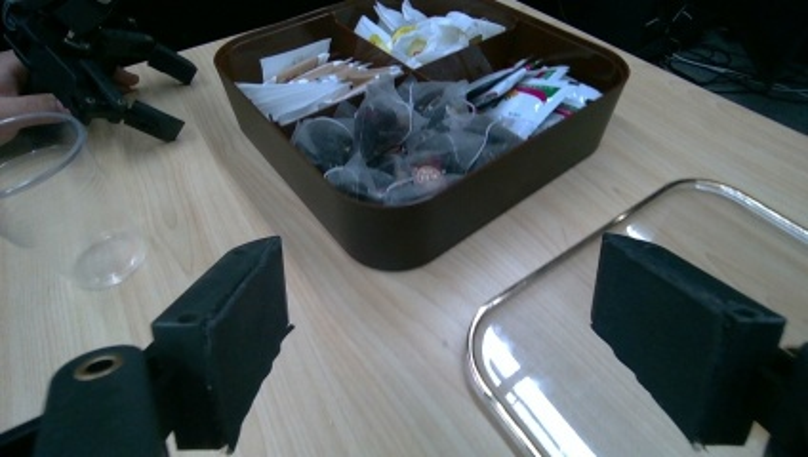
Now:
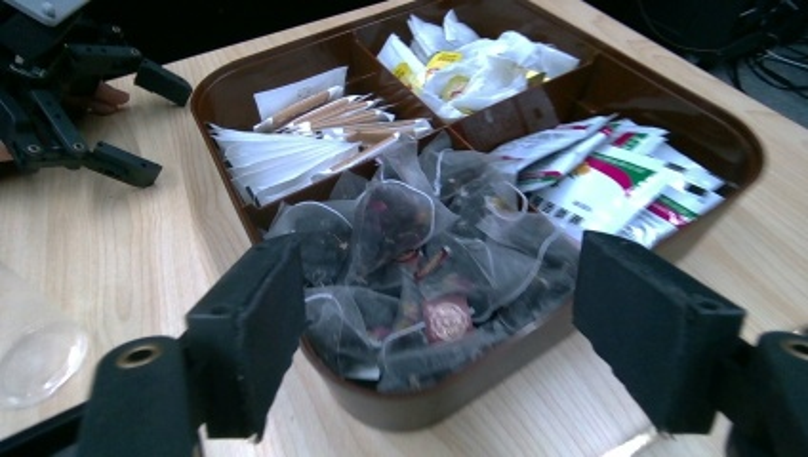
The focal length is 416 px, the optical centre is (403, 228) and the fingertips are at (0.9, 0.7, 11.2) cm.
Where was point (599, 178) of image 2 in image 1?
[524, 97]
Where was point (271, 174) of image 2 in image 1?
[286, 105]
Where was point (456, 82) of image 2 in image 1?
[416, 45]
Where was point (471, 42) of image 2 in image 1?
[425, 20]
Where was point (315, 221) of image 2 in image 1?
[325, 130]
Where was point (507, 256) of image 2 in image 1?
[465, 138]
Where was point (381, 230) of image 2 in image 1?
[375, 130]
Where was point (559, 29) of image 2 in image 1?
[490, 7]
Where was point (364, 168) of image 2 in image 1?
[355, 99]
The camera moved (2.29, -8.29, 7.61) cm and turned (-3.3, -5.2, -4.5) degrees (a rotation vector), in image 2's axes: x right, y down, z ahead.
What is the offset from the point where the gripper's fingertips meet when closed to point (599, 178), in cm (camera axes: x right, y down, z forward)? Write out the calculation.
Same point in image 1: (524, 97)
Lens distortion: small
Corrected for the turn = (524, 97) rotated by (3.3, 5.2, 4.5) degrees = (581, 77)
Shift in y = 77 − 178 = -101 px
Pixels from centre = 77 − 228 = -151 px
Depth = (focal length × move down − pixels from centre × move ahead) ÷ shift = (416 × (-8.29) − (-151) × 7.61) ÷ (-101) = (-3448.64 − (-1149.11)) ÷ (-101) = -2299.53 ÷ (-101) = 22.8 cm
Right of the camera = (x − centre x) × depth ÷ focal length = (599 − 403) × 22.8 ÷ 416 = 10.7 cm
Down from the camera = (y − centre y) × depth ÷ focal length = (178 − 228) × 22.8 ÷ 416 = -2.7 cm
From the fingertips = (right, down, depth) − fingertips = (10.7, -2.7, 22.8) − (0.9, 0.7, 11.2) = (9.8, -3.4, 11.6) cm
Between the fingers? no
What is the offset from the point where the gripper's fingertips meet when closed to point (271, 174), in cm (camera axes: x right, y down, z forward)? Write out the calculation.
Same point in image 1: (286, 105)
Lens distortion: small
Corrected for the turn = (286, 105) rotated by (3.3, 5.2, 4.5) degrees = (335, 74)
Shift in y = 74 − 174 = -100 px
Pixels from centre = 74 − 228 = -154 px
Depth = (focal length × move down − pixels from centre × move ahead) ÷ shift = (416 × (-8.29) − (-154) × 7.61) ÷ (-100) = (-3448.64 − (-1171.94)) ÷ (-100) = -2276.7 ÷ (-100) = 22.8 cm
Right of the camera = (x − centre x) × depth ÷ focal length = (271 − 403) × 22.8 ÷ 416 = -7.2 cm
Down from the camera = (y − centre y) × depth ÷ focal length = (174 − 228) × 22.8 ÷ 416 = -3.0 cm
From the fingertips = (right, down, depth) − fingertips = (-7.2, -3.0, 22.8) − (0.9, 0.7, 11.2) = (-8.1, -3.7, 11.6) cm
Between the fingers? no
